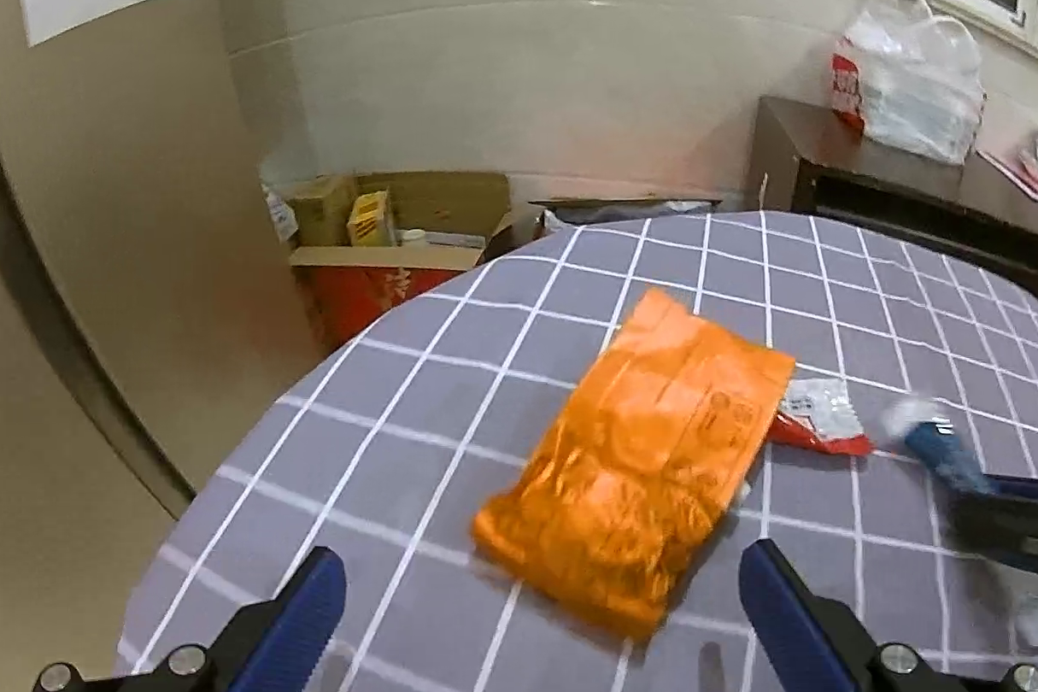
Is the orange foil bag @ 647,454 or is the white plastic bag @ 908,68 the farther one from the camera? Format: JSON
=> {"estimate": "white plastic bag"}
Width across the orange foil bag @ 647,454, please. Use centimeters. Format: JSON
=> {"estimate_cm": 5.4}
